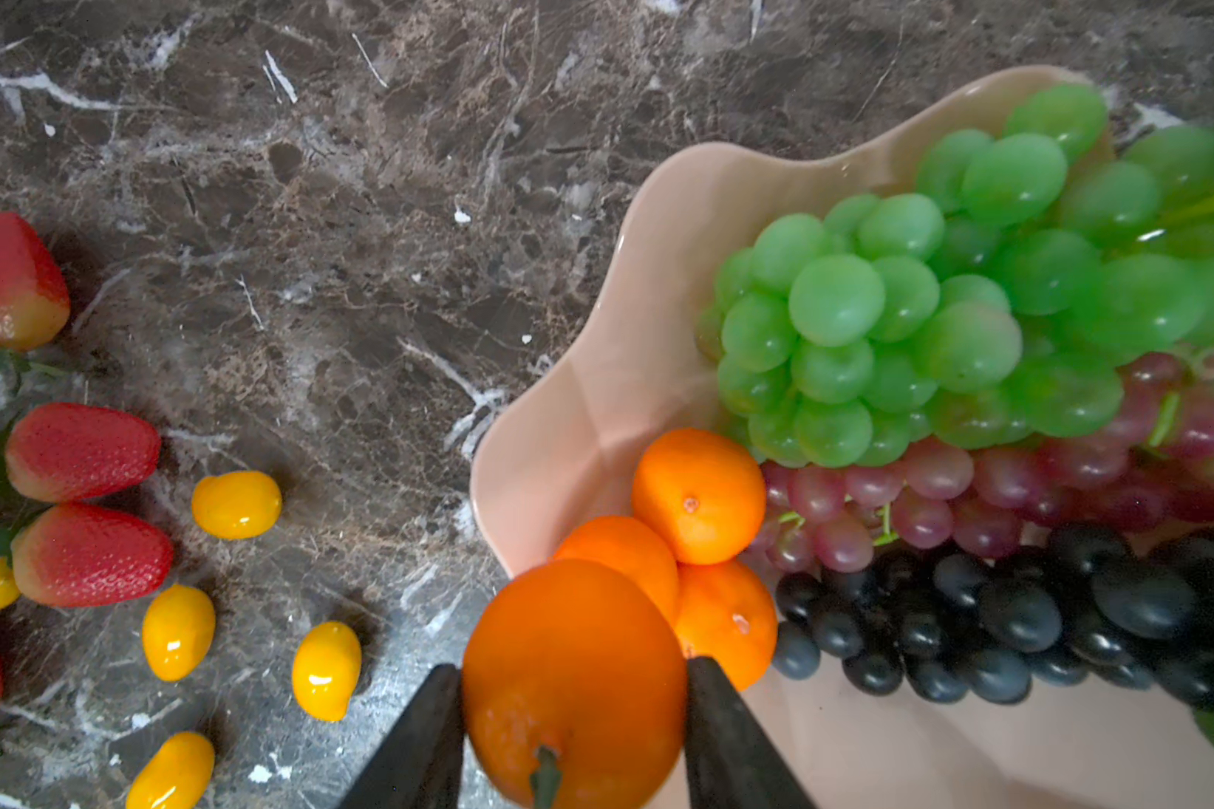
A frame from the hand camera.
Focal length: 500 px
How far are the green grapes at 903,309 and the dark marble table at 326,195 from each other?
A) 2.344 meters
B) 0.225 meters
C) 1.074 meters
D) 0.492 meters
B) 0.225 meters
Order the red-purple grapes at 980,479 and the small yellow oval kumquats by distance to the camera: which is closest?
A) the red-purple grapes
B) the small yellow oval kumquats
A) the red-purple grapes
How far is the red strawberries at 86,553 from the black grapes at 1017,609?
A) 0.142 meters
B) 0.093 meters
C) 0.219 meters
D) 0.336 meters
D) 0.336 meters
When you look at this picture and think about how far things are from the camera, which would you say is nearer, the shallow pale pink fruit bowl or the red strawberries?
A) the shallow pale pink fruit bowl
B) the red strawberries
A) the shallow pale pink fruit bowl
